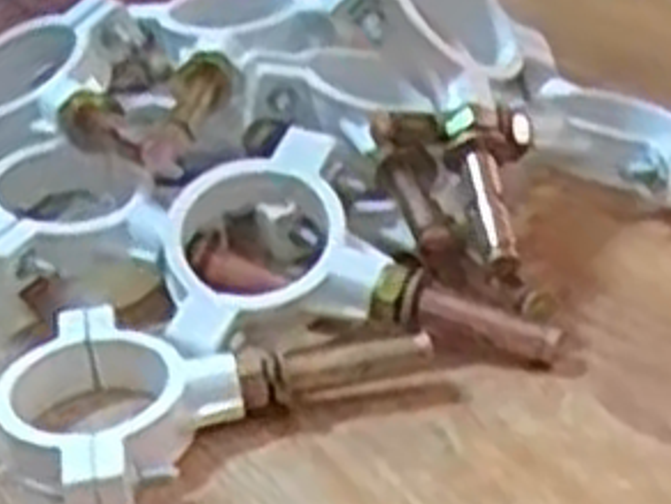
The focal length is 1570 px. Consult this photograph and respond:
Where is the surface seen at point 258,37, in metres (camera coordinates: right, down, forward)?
(-0.029, -0.080, 0.586)

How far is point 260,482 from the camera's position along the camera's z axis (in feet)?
1.425

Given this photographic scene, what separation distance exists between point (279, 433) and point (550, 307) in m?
0.094

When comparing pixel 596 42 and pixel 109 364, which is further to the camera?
pixel 596 42

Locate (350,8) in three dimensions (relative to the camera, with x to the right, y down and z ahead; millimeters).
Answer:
(5, -79, 512)

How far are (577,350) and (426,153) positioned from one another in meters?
0.095

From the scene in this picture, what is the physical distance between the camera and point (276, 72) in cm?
55.4

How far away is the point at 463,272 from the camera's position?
0.504 metres

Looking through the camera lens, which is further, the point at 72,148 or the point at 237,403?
the point at 72,148

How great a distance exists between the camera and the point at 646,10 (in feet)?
2.370

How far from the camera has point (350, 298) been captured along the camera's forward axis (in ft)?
1.586

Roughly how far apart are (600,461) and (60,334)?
0.534ft

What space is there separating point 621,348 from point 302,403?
96 millimetres

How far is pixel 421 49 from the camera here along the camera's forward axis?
0.506m

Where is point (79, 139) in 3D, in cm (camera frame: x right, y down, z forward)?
(-8.8, -3.9, 53.7)

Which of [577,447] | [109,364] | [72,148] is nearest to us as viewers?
[577,447]

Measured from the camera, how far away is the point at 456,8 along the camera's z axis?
0.530 meters

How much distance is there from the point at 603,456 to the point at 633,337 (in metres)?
0.059

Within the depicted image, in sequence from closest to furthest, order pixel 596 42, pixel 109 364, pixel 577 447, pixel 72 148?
1. pixel 577 447
2. pixel 109 364
3. pixel 72 148
4. pixel 596 42

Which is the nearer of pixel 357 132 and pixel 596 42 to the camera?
pixel 357 132

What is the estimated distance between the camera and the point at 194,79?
573 mm

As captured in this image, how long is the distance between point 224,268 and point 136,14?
13.2 cm

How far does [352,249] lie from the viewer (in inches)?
19.28
